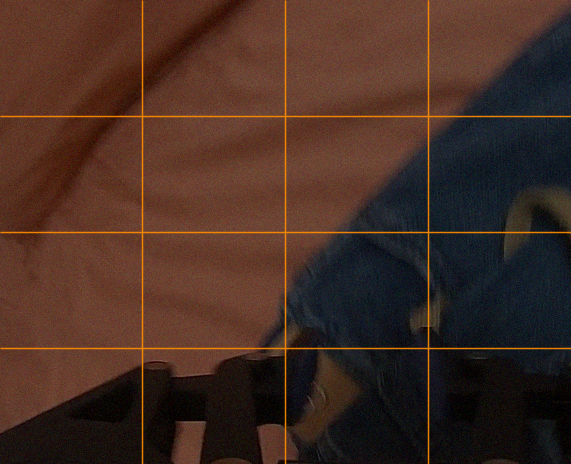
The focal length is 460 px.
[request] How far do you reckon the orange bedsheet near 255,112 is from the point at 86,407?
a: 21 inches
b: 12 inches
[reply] b
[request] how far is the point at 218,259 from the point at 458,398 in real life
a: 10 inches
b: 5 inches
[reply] a
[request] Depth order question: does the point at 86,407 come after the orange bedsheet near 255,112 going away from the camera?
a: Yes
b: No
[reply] b
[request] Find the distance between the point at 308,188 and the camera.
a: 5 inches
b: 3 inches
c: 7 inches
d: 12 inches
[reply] d
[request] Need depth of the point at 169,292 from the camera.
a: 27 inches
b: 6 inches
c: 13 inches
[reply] c
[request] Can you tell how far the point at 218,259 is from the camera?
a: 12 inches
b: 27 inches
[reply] a
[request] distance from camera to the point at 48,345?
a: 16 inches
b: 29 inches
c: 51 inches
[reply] a
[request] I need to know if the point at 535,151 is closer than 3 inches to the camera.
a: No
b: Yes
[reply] a
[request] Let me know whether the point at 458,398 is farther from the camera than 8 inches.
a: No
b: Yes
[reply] a
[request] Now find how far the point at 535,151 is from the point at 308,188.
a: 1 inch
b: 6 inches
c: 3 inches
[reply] b
